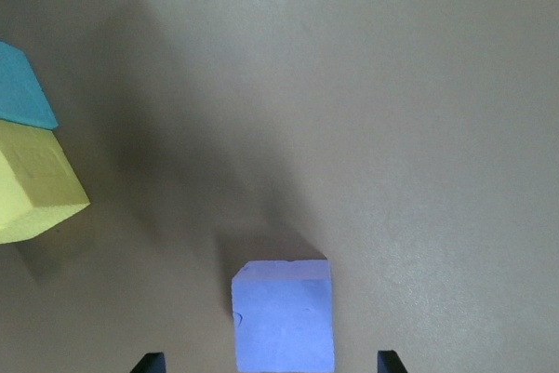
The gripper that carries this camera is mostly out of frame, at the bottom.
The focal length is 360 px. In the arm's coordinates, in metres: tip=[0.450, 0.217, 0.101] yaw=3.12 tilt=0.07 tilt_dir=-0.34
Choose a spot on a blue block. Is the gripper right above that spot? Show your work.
Blue block: pixel (280, 298)
Going straight down, the gripper lands at: (282, 316)
Gap right in the image ≈ -0.001 m
Gap up in the image ≈ 0.011 m
Image right, in the arm's axes = (cos(yaw), sin(yaw)) = (cos(3.12), sin(3.12)) = (-1.000, 0.022)
Image up, in the arm's axes = (-sin(yaw), cos(yaw)) = (-0.022, -1.000)
Move = gap right × image right + gap up × image up = -0.001 × (-1.000, 0.022) + 0.011 × (-0.022, -1.000) = (0.001, -0.011) m
Target = tip + move = (0.450, 0.217) + (0.001, -0.011) = (0.451, 0.206) m
Distance to move = √(0.001² + (-0.011)²) = 0.011 m
Lined up (within 0.02 m)? 0.011 < 0.02, so yes
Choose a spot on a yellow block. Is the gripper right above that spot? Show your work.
Yellow block: pixel (40, 193)
Going straight down, the gripper lands at: (282, 316)
Gap right in the image ≈ -0.157 m
Gap up in the image ≈ 0.075 m
Image right, in the arm's axes = (cos(yaw), sin(yaw)) = (cos(3.12), sin(3.12)) = (-1.000, 0.022)
Image up, in the arm's axes = (-sin(yaw), cos(yaw)) = (-0.022, -1.000)
Move = gap right × image right + gap up × image up = -0.157 × (-1.000, 0.022) + 0.075 × (-0.022, -1.000) = (0.155, -0.078) m
Target = tip + move = (0.450, 0.217) + (0.155, -0.078) = (0.605, 0.139) m
Distance to move = √(0.155² + (-0.078)²) = 0.174 m
Lined up (within 0.02 m)? 0.174 ≥ 0.02, so no
